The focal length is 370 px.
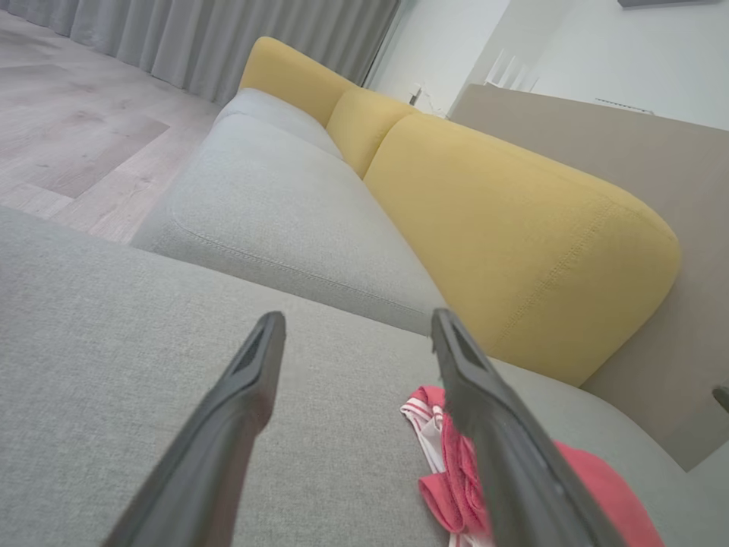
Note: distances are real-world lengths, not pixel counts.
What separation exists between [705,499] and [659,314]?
36.4 centimetres

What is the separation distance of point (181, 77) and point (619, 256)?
354.4cm

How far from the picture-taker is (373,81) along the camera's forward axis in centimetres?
316.4

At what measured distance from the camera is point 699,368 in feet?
2.151

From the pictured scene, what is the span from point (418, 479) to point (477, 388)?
21.8cm

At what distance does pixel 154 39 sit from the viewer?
9.630 feet

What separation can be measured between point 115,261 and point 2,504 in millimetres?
224

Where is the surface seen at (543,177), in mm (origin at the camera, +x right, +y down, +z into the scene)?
(354, -190, 748)

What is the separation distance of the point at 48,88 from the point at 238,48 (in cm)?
183.8

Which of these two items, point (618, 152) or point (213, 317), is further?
point (618, 152)

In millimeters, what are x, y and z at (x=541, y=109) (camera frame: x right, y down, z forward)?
(592, -551, 1267)

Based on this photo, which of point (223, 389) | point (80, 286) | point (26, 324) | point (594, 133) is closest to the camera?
point (223, 389)

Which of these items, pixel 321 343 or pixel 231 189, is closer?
pixel 321 343

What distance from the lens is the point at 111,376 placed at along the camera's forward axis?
0.702 feet

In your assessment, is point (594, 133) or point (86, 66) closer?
point (594, 133)

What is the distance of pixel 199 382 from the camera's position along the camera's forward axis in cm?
24.1

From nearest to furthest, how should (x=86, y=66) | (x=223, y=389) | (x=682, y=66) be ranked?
(x=223, y=389) → (x=682, y=66) → (x=86, y=66)

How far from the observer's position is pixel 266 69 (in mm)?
2489

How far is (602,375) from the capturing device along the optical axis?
2.604 ft

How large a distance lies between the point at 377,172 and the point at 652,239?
1.017m

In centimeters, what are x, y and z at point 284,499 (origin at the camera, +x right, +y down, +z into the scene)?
(-4.5, 12.7, 20.0)

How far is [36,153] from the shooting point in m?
1.127

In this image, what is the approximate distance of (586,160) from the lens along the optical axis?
40.79 inches
